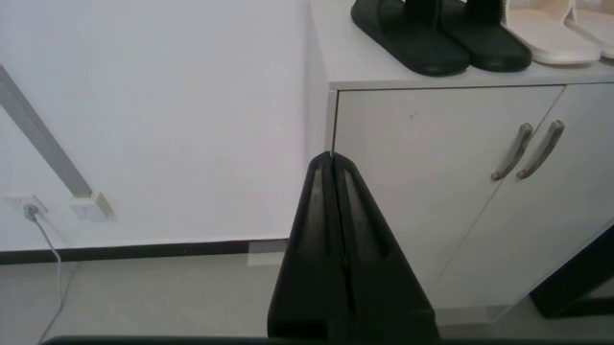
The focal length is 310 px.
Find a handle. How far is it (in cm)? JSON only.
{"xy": [557, 126], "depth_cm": 39.4}
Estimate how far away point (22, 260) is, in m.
1.005
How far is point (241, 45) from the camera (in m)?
0.608
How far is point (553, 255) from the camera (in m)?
0.673
